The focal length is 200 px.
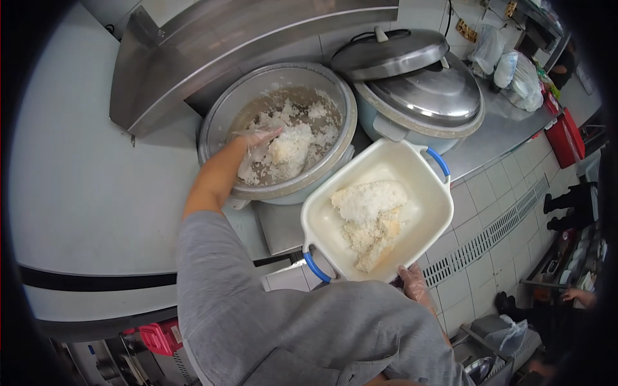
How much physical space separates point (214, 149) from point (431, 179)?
2.102 ft

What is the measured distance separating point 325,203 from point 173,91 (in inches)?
20.30

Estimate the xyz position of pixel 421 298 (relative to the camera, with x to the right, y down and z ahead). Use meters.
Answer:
(0.249, 0.241, 0.357)

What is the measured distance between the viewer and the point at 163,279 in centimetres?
22.7

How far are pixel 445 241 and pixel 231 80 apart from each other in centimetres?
167.7

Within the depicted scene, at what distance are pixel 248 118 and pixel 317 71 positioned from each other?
31.5 centimetres

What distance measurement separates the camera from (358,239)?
1.906 ft

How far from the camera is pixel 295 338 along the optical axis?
0.165 m

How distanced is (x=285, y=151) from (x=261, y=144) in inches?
2.84

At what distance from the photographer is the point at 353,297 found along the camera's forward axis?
258 millimetres

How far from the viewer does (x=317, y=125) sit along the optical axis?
0.632 metres

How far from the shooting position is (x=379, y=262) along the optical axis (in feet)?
1.792

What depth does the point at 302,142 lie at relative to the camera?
54.6 centimetres

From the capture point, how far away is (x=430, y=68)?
15.26 inches

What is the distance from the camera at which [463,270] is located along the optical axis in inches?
45.63

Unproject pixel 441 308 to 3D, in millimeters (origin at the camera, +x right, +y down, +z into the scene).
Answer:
(1013, 908, 1112)

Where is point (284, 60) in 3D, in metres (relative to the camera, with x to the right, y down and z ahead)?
(-0.108, -0.503, 0.619)

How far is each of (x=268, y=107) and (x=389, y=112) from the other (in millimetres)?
455
